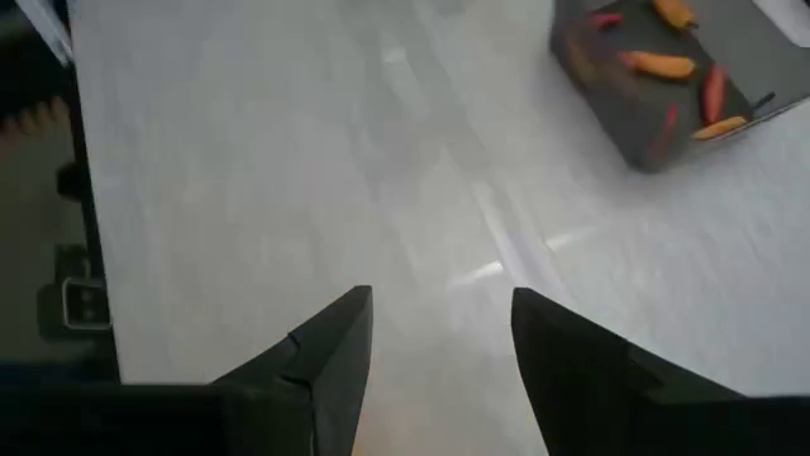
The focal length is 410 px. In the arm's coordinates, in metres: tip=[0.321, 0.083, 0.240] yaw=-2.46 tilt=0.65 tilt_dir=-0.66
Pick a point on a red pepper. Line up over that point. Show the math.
Red pepper: at (715, 77)
Where the gripper would land: (467, 330)
Error right in the picture ~ 0.228 m
Error up in the picture ~ 0.219 m
Picture right, in the arm's axes = (cos(yaw), sin(yaw)) = (cos(-2.46), sin(-2.46)) = (-0.777, -0.630)
Picture up, in the arm's axes = (-sin(yaw), cos(yaw)) = (0.630, -0.777)
Move = error right * picture right + error up * picture up = 0.228 * (-0.777, -0.630) + 0.219 * (0.630, -0.777) = (-0.039, -0.314) m
New position = tip + move = (0.321, 0.083) + (-0.039, -0.314) = (0.282, -0.231) m
Length of the move = sqrt((-0.039)**2 + (-0.314)**2) = 0.316 m
Lined up before moving (within 0.02 m)? 0.316 >= 0.02, so no
